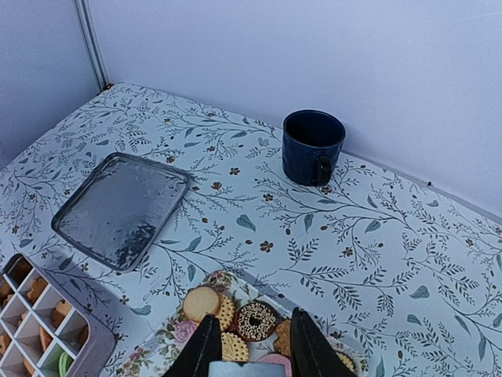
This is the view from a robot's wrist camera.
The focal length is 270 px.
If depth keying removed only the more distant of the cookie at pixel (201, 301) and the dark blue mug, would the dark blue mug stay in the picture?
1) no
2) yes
1

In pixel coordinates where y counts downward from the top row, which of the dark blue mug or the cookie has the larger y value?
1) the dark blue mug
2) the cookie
2

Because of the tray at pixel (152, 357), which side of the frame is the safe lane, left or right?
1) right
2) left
1

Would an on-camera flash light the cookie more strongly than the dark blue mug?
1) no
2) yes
2

